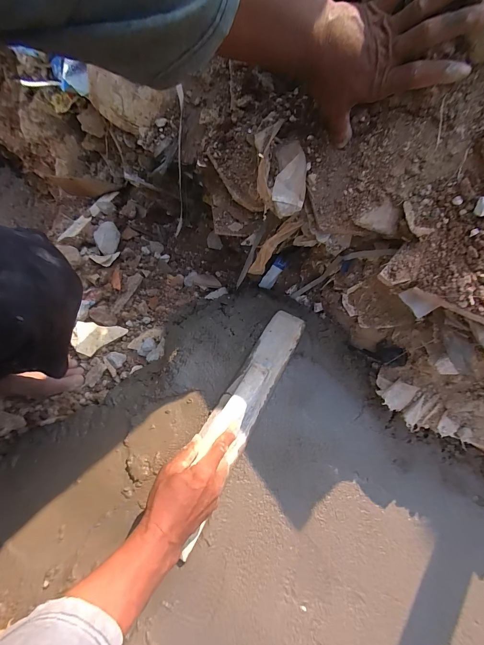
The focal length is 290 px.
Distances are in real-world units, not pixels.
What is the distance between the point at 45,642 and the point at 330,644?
33.8 cm

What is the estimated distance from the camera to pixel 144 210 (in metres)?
0.682

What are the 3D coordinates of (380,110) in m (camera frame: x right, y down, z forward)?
(0.153, -0.235, 0.326)

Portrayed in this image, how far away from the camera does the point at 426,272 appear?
0.337 meters

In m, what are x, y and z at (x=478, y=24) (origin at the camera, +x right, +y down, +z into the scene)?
(0.207, -0.262, 0.258)

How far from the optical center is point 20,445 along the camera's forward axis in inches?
19.12

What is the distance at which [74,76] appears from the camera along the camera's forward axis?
505mm

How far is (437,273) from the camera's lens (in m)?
0.333

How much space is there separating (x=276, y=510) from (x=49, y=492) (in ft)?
1.124

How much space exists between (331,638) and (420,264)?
0.478m

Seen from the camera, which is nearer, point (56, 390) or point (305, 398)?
point (305, 398)

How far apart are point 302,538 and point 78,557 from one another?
1.031 ft

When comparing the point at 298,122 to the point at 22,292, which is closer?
the point at 22,292

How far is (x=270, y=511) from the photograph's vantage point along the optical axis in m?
0.432

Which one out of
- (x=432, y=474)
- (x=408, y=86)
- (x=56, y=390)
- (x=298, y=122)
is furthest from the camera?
(x=56, y=390)

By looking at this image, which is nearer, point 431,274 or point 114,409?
point 431,274

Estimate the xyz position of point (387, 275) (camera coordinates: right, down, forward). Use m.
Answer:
(0.168, -0.054, 0.339)

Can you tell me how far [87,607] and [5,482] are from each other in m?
0.283

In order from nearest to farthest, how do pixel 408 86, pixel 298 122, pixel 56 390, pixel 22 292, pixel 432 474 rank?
pixel 22 292, pixel 408 86, pixel 298 122, pixel 432 474, pixel 56 390

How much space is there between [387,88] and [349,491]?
1.686 ft

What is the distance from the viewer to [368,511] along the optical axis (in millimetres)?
426

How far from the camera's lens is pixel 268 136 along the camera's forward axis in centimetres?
38.4

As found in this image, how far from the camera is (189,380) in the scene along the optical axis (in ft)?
1.629
